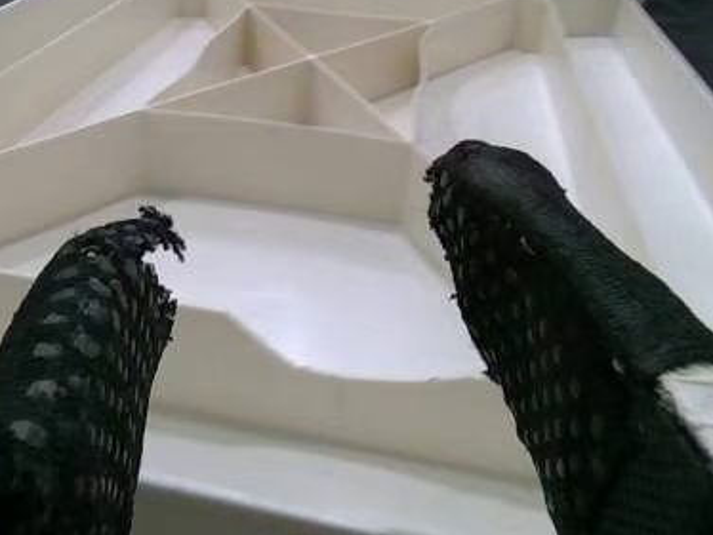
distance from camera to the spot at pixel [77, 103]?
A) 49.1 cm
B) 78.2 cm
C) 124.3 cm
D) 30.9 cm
D
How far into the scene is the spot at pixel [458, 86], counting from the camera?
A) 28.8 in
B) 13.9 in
B
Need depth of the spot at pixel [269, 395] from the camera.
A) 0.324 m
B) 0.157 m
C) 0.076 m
B
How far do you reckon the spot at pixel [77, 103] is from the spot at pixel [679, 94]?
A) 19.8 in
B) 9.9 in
B
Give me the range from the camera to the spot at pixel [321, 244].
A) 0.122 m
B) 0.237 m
B
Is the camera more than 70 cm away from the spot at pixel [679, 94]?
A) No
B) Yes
A
